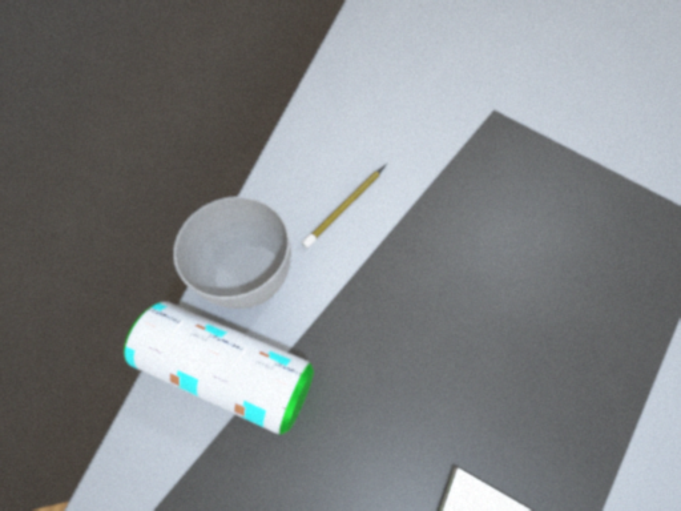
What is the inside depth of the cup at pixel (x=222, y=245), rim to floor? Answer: About 0.06 meters
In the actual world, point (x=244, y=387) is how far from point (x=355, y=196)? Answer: About 0.21 meters
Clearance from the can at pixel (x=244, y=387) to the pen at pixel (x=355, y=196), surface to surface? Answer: About 0.10 meters
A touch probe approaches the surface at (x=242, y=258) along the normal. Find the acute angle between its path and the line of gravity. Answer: About 0 deg
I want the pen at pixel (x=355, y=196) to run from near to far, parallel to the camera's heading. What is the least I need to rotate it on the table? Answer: About 40 deg
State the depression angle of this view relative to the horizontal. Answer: About 64 deg
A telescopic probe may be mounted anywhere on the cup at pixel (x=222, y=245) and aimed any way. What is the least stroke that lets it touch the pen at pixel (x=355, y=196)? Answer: About 0.02 meters
